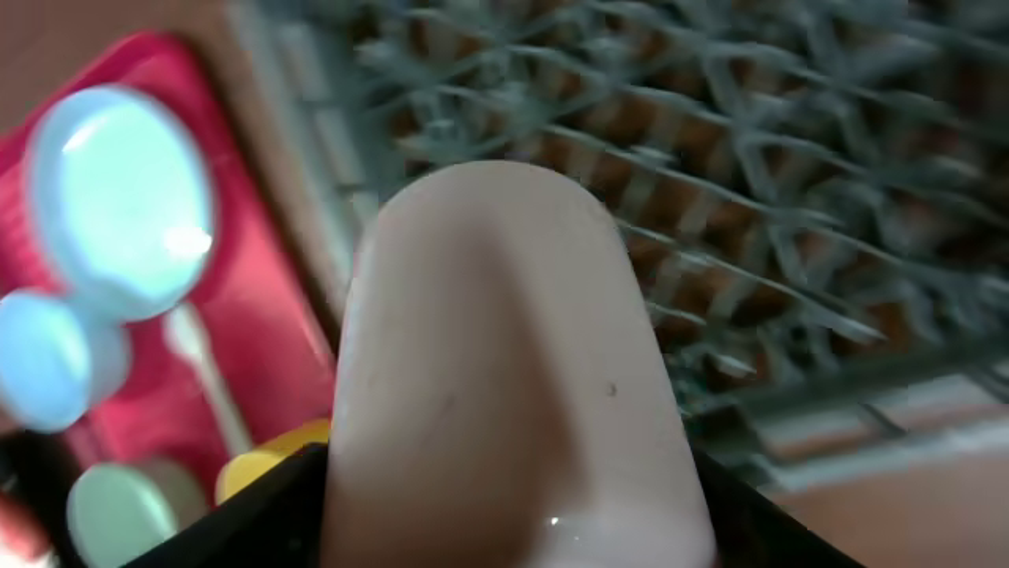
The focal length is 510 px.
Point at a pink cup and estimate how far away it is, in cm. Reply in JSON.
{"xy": [505, 347], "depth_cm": 8.0}
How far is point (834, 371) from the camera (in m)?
0.294
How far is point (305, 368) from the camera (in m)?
0.407
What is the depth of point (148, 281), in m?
0.432
